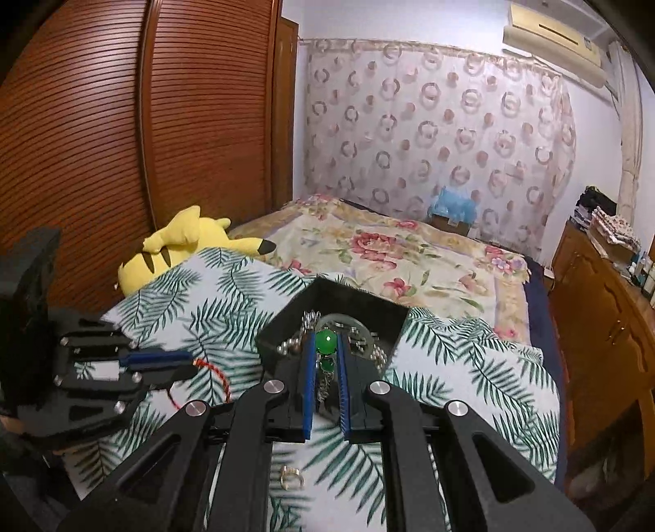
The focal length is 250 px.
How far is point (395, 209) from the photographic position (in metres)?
2.037

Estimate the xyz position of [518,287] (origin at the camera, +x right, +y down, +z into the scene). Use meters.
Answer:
(0.872, 0.052, 0.900)

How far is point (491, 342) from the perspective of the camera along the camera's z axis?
0.451 m

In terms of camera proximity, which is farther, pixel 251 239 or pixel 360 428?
pixel 251 239

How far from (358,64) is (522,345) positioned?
2181 mm

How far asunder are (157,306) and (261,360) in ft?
0.740

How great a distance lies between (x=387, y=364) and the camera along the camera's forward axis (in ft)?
0.739

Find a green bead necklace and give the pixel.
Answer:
[326,341]

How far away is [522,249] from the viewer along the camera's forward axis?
5.069ft

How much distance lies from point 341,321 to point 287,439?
9.37 inches

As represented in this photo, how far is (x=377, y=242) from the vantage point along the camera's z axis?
1167mm

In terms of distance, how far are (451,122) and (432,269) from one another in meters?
1.317

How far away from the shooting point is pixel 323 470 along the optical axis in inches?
7.13

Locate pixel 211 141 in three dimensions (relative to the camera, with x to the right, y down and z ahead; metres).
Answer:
(-0.503, -0.591, 0.907)

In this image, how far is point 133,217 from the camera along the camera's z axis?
74.3 centimetres

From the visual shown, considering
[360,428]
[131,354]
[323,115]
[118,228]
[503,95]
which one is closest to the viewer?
[360,428]

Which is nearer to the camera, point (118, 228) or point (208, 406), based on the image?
point (208, 406)

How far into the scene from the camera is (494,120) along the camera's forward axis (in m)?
1.268
